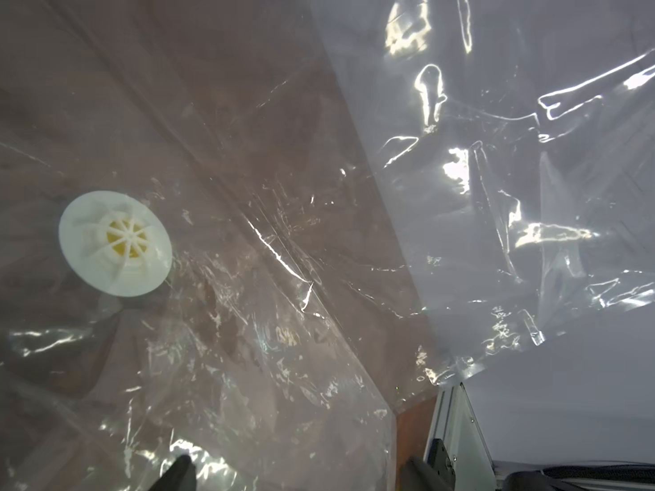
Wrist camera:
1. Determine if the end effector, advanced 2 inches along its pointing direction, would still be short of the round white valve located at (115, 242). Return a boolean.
true
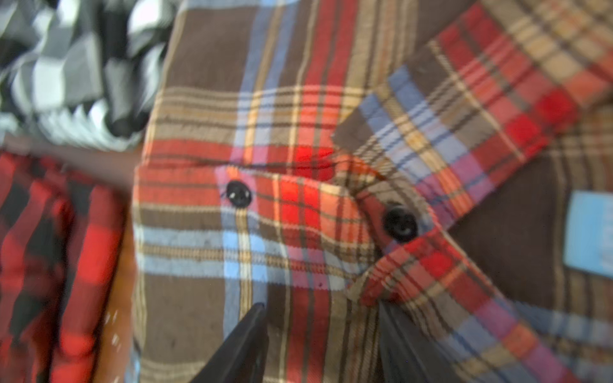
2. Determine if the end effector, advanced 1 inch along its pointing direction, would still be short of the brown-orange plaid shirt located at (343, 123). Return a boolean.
true
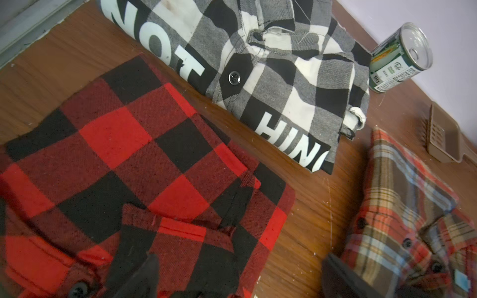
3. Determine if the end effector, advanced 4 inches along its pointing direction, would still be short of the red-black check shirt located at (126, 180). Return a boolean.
false
